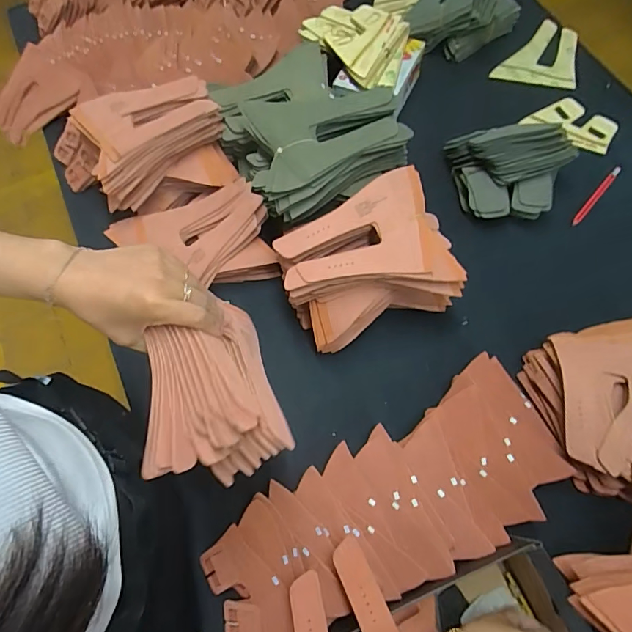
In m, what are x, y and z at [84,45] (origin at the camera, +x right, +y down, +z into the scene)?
(-0.407, -0.477, 0.759)

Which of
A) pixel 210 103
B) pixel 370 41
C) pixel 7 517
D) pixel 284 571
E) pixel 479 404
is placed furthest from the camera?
pixel 370 41

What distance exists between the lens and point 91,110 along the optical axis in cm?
62.0

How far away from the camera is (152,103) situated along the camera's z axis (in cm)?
60.9

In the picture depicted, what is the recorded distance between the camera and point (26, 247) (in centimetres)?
34.4

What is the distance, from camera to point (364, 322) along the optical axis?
568mm

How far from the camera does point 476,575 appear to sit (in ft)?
1.64

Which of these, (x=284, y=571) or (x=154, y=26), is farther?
(x=154, y=26)

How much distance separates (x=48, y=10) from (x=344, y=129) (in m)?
0.67

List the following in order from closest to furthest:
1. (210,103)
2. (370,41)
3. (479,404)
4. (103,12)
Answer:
(479,404) < (210,103) < (370,41) < (103,12)

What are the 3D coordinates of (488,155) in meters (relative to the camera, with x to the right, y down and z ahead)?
(0.253, -0.234, 0.631)

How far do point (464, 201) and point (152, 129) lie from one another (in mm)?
471

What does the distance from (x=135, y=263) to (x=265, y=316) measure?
0.909 feet

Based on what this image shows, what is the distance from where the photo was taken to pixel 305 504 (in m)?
0.48

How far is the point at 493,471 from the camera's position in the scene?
50.2 cm

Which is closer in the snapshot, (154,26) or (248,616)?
(248,616)

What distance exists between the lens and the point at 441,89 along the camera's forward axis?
0.79 meters

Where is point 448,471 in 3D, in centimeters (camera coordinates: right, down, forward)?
(15.2, 17.9, 49.6)

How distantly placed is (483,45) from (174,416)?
0.86 m

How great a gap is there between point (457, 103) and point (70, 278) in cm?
71.3

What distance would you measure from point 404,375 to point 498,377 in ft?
0.40

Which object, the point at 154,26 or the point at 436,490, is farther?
the point at 154,26

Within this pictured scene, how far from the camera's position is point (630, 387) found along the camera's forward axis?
50.6 cm
